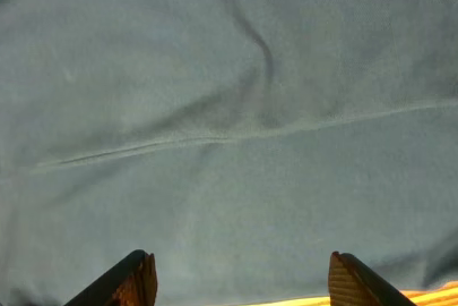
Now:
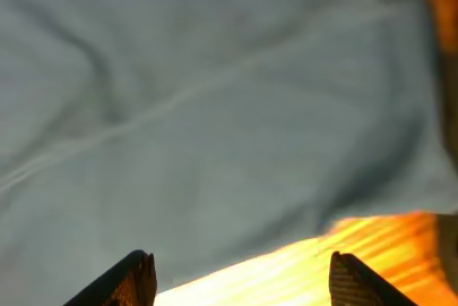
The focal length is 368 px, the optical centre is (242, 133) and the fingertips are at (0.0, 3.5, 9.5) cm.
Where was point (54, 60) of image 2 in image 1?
[225, 49]
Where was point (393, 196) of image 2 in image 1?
out of view
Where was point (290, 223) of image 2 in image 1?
[397, 269]
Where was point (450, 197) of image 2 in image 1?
out of view
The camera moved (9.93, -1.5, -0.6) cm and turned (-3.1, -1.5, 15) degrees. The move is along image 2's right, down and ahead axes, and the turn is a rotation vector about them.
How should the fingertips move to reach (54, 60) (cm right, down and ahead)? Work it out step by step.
Same point in image 1: (225, 49)
Lens distortion: small
With the camera's turn undone = (225, 49) rotated by (3.1, 1.5, -15) degrees = (210, 34)
Disparity in x = 210 - 54 = 156 px
Pixels from centre = 210 - 242 = -32 px
Depth = (focal length * move right - pixels from centre * move ahead) / disparity = (368 * 9.93 - (-32) * (-0.6)) / 156 = (3654.24 - 19.2) / 156 = 3635.04 / 156 = 23.3 cm
Right of the camera = (x - centre x) * depth / focal length = (54 - 242) * 23.3 / 368 = -11.9 cm
Down from the camera = (y - centre y) * depth / focal length = (60 - 133) * 23.3 / 368 = -4.6 cm
Offset = (right, down, depth) - fingertips = (-11.9, -4.6, 23.3) - (0.0, 3.5, 9.5) = (-11.9, -8.1, 13.8) cm
Between the fingers? no
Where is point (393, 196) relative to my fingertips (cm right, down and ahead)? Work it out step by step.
Same point in image 1: out of view, so can't triangulate
Depth by eye ≈ 23.8 cm
Right of the camera = (x - centre x) * depth / focal length = (393 - 242) * 23.8 / 368 = 9.8 cm
Down from the camera = (y - centre y) * depth / focal length = (196 - 133) * 23.8 / 368 = 4.1 cm
Offset = (right, down, depth) - fingertips = (9.8, 4.1, 23.8) - (0.0, 3.5, 9.5) = (9.8, 0.6, 14.3) cm
Between the fingers? no
